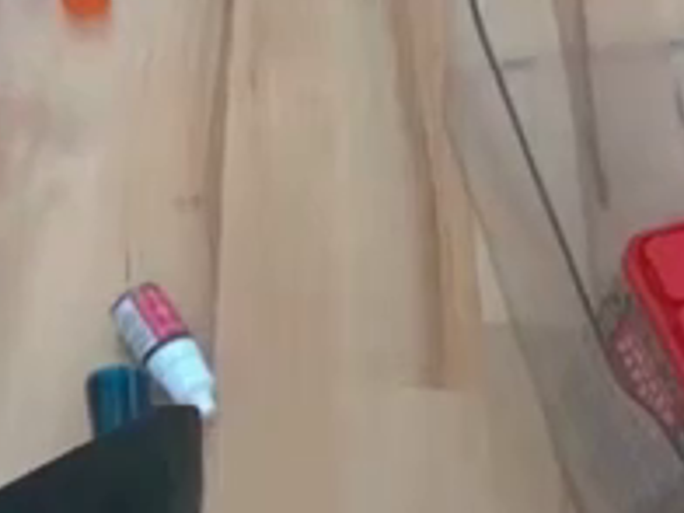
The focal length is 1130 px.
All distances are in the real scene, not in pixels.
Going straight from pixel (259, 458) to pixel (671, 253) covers 5.8in.
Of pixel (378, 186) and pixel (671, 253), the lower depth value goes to pixel (671, 253).
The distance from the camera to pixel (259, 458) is 14.5in.
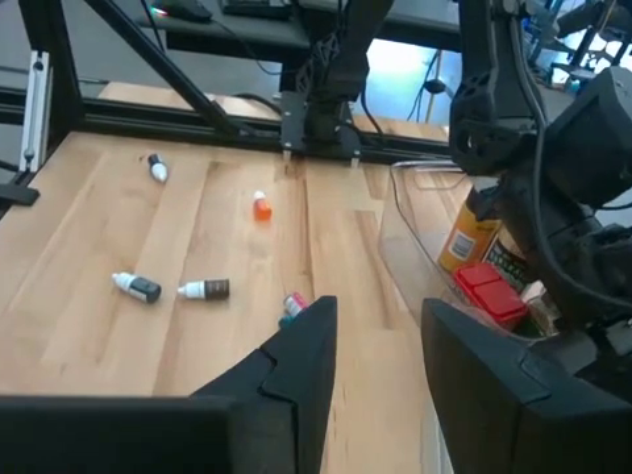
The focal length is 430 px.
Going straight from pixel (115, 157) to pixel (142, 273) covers 8.9in.
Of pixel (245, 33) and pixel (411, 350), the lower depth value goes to pixel (411, 350).
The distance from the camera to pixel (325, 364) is 3.3in.
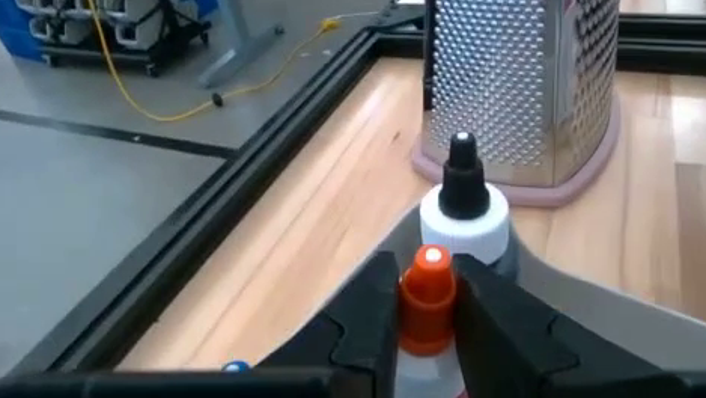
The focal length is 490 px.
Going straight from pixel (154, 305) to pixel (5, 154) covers 99.6in.
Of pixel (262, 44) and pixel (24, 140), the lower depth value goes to pixel (24, 140).
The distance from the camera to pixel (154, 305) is 10.5in.
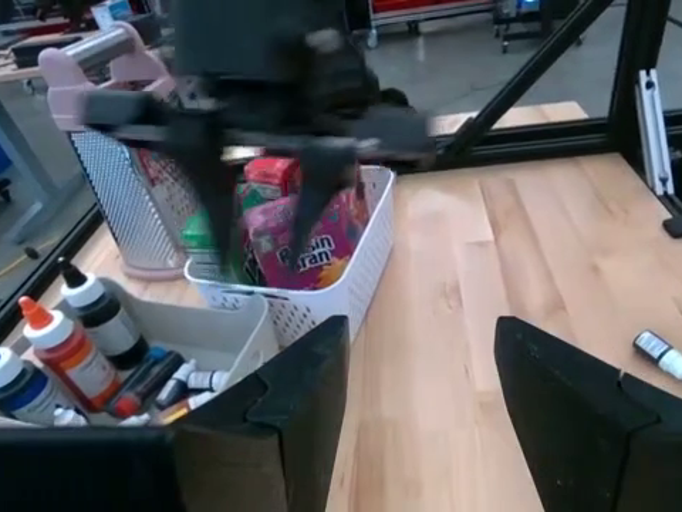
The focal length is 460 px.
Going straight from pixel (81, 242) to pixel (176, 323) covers 11.8in.
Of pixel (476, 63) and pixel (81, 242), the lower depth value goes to pixel (81, 242).
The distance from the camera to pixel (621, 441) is 2.2in.
